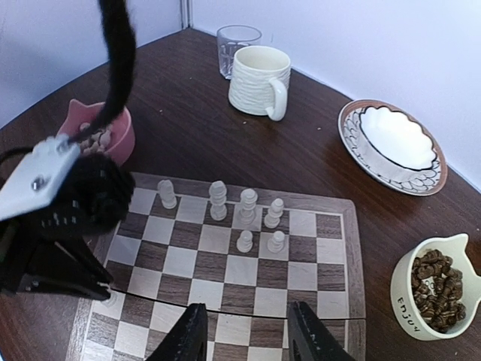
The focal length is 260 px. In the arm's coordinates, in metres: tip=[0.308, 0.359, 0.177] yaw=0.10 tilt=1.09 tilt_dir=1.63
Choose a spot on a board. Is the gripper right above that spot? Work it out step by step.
Board: at (173, 259)
Spot straight below the gripper: (239, 335)
Gap right in the picture ≈ -0.066 m
Gap up in the picture ≈ 0.073 m
Picture right, in the arm's axes = (cos(yaw), sin(yaw)) = (cos(0.10), sin(0.10)) = (0.995, 0.100)
Picture up, in the arm's axes = (-sin(yaw), cos(yaw)) = (-0.100, 0.995)
Move = gap right × picture right + gap up × picture up = -0.066 × (0.995, 0.100) + 0.073 × (-0.100, 0.995) = (-0.073, 0.066) m
Target = tip + move = (0.308, 0.359) + (-0.073, 0.066) = (0.235, 0.425) m
Length of the move = √((-0.073)² + 0.066²) = 0.098 m
Lined up (within 0.02 m)? 0.098 ≥ 0.02, so no
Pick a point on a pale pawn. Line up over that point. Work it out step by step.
Pale pawn: at (164, 187)
Spot straight below the gripper: (239, 335)
Gap right in the picture ≈ -0.076 m
Gap up in the picture ≈ 0.133 m
Picture right, in the arm's axes = (cos(yaw), sin(yaw)) = (cos(0.10), sin(0.10)) = (0.995, 0.100)
Picture up, in the arm's axes = (-sin(yaw), cos(yaw)) = (-0.100, 0.995)
Move = gap right × picture right + gap up × picture up = -0.076 × (0.995, 0.100) + 0.133 × (-0.100, 0.995) = (-0.089, 0.125) m
Target = tip + move = (0.308, 0.359) + (-0.089, 0.125) = (0.219, 0.484) m
Length of the move = √((-0.089)² + 0.125²) = 0.153 m
Lined up before the move (within 0.02 m)? 0.153 ≥ 0.02, so no
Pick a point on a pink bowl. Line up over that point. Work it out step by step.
Pink bowl: at (119, 150)
Spot straight below the gripper: (239, 335)
Gap right in the picture ≈ -0.163 m
Gap up in the picture ≈ 0.212 m
Picture right, in the arm's axes = (cos(yaw), sin(yaw)) = (cos(0.10), sin(0.10)) = (0.995, 0.100)
Picture up, in the arm's axes = (-sin(yaw), cos(yaw)) = (-0.100, 0.995)
Move = gap right × picture right + gap up × picture up = -0.163 × (0.995, 0.100) + 0.212 × (-0.100, 0.995) = (-0.183, 0.195) m
Target = tip + move = (0.308, 0.359) + (-0.183, 0.195) = (0.125, 0.554) m
Length of the move = √((-0.183)² + 0.195²) = 0.267 m
Lined up before the move (within 0.02 m)? 0.267 ≥ 0.02, so no
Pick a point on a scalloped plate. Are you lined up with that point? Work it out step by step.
Scalloped plate: at (428, 182)
Spot straight below the gripper: (239, 335)
Gap right in the picture ≈ 0.295 m
Gap up in the picture ≈ 0.181 m
Picture right, in the arm's axes = (cos(yaw), sin(yaw)) = (cos(0.10), sin(0.10)) = (0.995, 0.100)
Picture up, in the arm's axes = (-sin(yaw), cos(yaw)) = (-0.100, 0.995)
Move = gap right × picture right + gap up × picture up = 0.295 × (0.995, 0.100) + 0.181 × (-0.100, 0.995) = (0.275, 0.210) m
Target = tip + move = (0.308, 0.359) + (0.275, 0.210) = (0.583, 0.569) m
Length of the move = √(0.275² + 0.210²) = 0.346 m
Lined up (within 0.02 m)? 0.346 ≥ 0.02, so no
